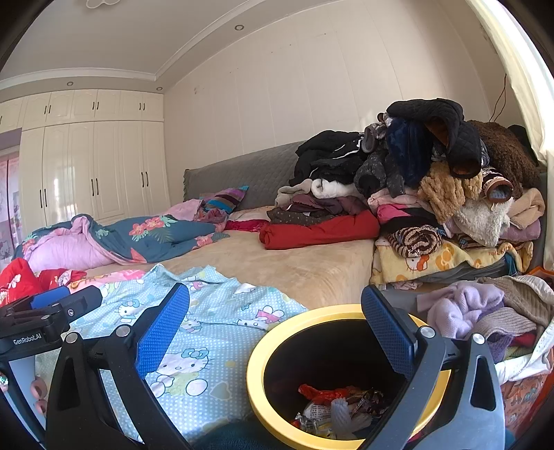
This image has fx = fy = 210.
Q: Please determine how far apart pixel column 341, row 298 and pixel column 211, row 140 are. Report lengths in inches.
A: 93.1
Q: Work out how far pixel column 232, row 240 is from the camera's viewpoint. Report lengths in inches.
A: 47.0
Q: the depth at pixel column 245, row 127? Report lengths in inches.
A: 80.2
Q: Please report the distance between the lens and pixel column 122, row 190. Report lengths in inches.
A: 92.9
Q: Does pixel column 341, row 298 appear deeper in the image than pixel column 184, row 361? Reply YES or NO.
A: YES
